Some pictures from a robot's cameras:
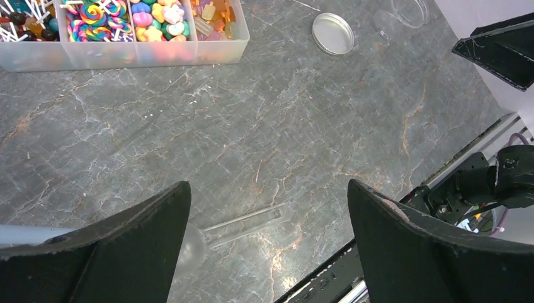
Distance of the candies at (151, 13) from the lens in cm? 35.6
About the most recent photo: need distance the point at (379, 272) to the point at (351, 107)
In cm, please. 40.2
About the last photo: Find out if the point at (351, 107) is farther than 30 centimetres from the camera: Yes
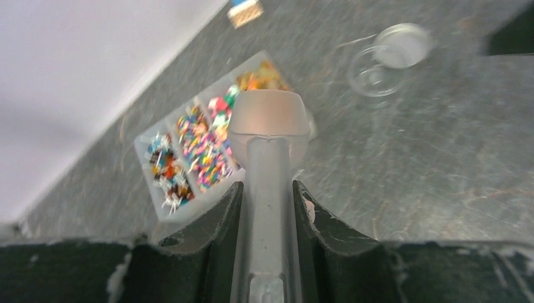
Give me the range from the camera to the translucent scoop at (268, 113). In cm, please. 17.9
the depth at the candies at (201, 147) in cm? 47.0
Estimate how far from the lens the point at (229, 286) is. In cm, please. 8.6
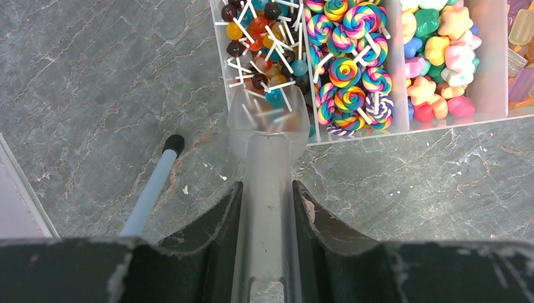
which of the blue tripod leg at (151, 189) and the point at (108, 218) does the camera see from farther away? point at (108, 218)
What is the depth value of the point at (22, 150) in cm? 32.6
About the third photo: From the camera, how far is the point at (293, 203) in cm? 11.4
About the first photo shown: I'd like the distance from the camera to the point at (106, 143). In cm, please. 32.8
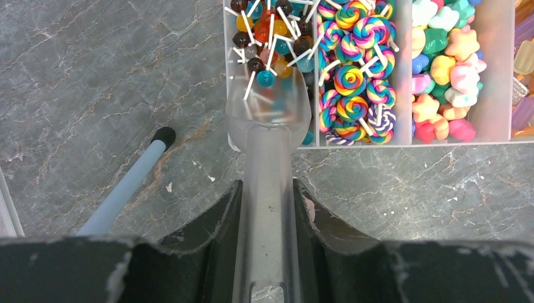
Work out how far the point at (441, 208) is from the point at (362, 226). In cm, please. 7.6
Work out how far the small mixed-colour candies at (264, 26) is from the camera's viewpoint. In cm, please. 21.9
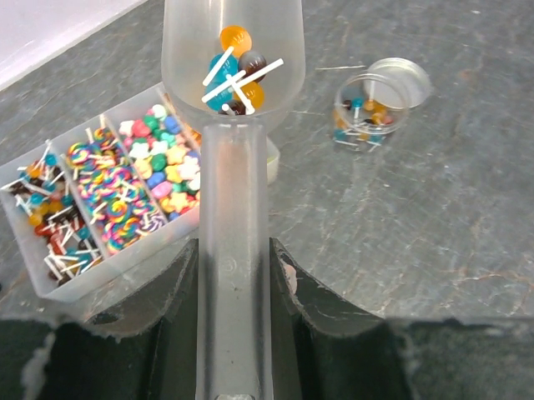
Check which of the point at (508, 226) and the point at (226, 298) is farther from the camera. point at (508, 226)
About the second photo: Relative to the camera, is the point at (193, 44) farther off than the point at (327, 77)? Yes
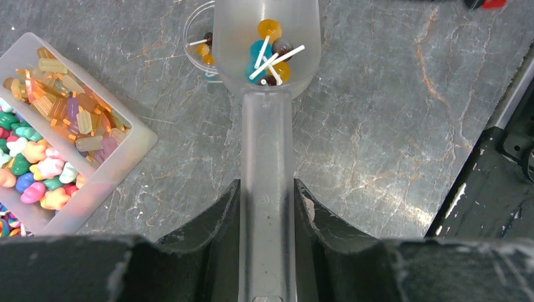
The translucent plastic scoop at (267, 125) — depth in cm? 12.9
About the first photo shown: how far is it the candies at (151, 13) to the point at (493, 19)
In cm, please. 71.6
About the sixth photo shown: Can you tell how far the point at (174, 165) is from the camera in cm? 32.3
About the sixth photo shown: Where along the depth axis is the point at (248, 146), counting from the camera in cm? 12.7
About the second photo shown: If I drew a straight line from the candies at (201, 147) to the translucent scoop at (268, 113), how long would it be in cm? 31.5
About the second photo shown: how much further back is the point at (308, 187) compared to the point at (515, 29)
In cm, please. 23.0
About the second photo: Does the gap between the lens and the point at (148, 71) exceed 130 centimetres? No
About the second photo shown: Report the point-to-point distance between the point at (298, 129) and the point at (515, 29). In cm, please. 18.5
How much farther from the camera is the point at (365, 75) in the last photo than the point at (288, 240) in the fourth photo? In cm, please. 21.7
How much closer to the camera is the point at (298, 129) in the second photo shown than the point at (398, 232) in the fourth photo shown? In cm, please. 9.1
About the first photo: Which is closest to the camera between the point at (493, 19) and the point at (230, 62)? point at (230, 62)
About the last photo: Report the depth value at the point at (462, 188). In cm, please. 30.4
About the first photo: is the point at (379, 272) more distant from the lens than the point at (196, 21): No
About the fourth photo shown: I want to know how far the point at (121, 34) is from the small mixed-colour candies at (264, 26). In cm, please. 16.6
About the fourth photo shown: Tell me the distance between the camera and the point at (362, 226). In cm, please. 27.1
